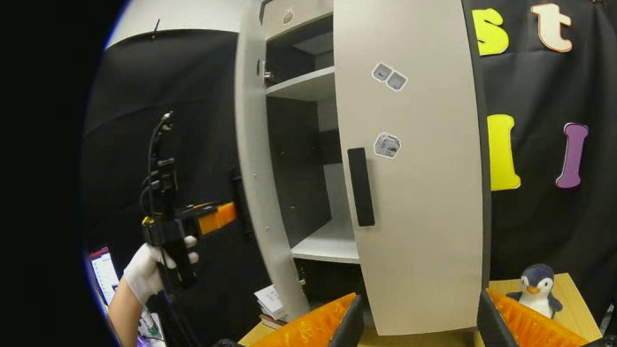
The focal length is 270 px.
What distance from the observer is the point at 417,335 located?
23.81 inches

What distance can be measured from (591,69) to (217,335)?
213.2 centimetres

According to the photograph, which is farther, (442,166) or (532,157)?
(532,157)

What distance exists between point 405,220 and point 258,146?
41.3 cm

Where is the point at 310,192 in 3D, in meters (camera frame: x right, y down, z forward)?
(0.005, 0.067, 0.853)

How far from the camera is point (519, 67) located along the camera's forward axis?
2.177ft

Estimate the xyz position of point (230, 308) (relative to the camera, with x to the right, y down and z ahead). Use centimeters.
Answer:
(-45.5, 68.7, 110.0)

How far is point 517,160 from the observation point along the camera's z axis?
2.357ft

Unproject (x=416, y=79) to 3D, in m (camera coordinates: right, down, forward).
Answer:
(0.164, -0.185, 0.399)

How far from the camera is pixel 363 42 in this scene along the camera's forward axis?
0.421 meters

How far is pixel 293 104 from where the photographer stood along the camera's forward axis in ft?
2.582

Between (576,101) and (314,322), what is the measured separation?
1.107 meters

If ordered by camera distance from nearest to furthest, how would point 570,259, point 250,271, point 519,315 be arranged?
point 519,315 → point 570,259 → point 250,271

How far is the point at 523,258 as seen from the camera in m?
0.739

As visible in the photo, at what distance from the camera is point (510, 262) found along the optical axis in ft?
2.512

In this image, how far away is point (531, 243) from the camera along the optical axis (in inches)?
28.31

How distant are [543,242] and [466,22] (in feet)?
3.134

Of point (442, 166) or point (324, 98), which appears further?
point (324, 98)

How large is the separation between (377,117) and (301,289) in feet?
1.963

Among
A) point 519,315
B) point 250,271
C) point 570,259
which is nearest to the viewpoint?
point 519,315

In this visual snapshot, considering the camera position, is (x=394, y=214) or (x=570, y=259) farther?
(x=570, y=259)

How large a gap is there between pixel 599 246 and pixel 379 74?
1.167 m

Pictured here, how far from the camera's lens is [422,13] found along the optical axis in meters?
0.374
